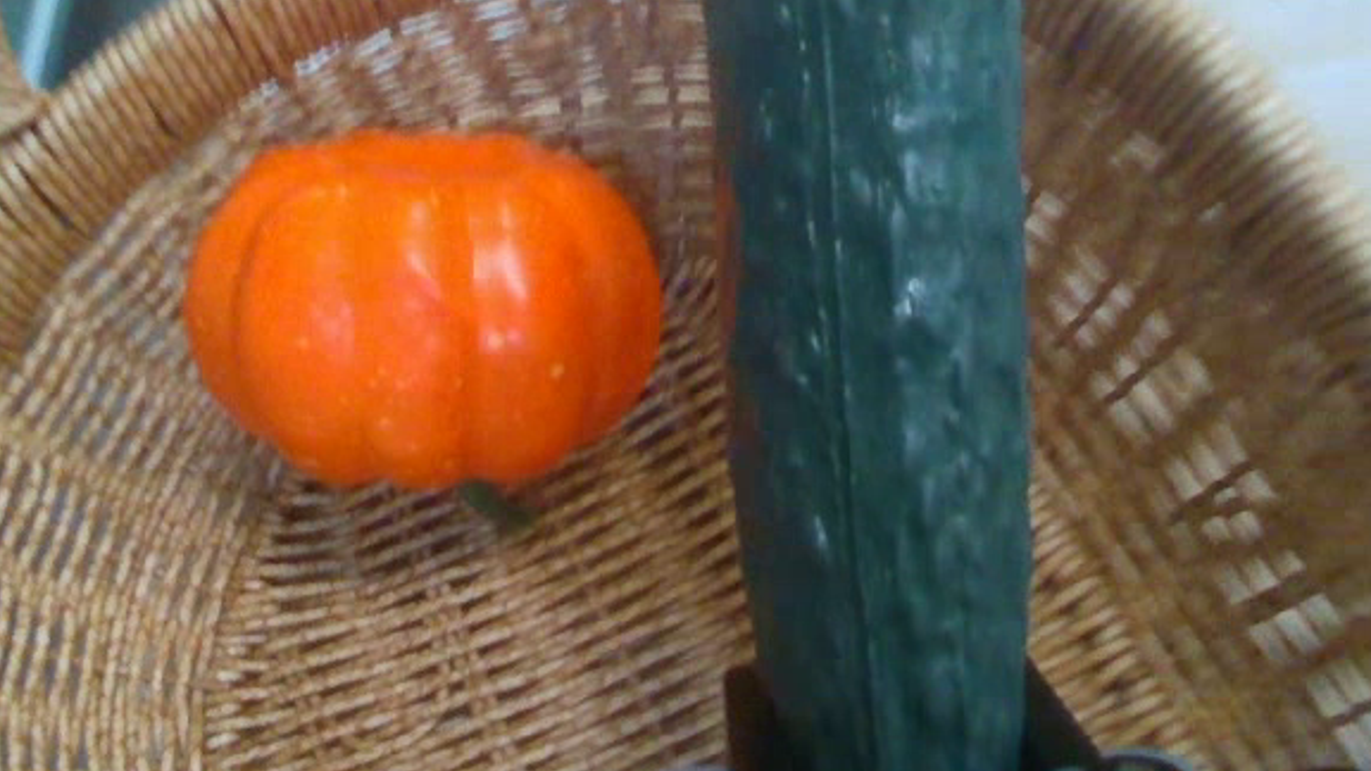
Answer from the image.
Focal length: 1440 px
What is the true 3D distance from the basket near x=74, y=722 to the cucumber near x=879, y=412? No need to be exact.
approximately 20 centimetres
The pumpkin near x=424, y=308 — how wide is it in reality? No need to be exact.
approximately 8 centimetres
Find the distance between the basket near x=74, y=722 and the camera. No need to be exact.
approximately 28 centimetres
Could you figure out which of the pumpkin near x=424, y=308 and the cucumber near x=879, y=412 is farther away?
the pumpkin
